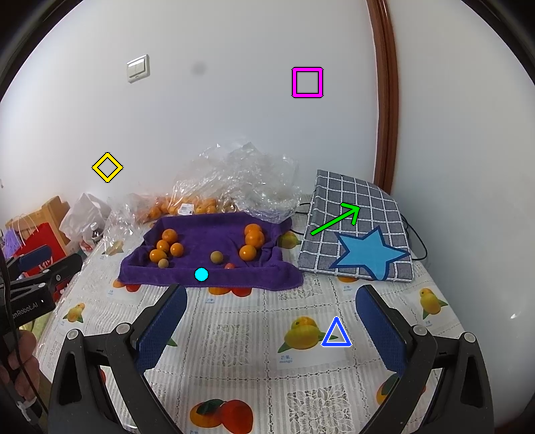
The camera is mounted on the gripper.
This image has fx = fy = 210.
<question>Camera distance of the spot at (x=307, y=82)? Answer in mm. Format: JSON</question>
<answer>{"answer_mm": 504}</answer>
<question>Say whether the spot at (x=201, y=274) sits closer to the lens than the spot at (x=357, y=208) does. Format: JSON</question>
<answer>{"answer": true}</answer>
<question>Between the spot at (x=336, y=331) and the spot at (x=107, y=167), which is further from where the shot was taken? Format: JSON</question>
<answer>{"answer": "spot at (x=107, y=167)"}</answer>
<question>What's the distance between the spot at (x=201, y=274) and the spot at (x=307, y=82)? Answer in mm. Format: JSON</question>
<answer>{"answer_mm": 595}</answer>
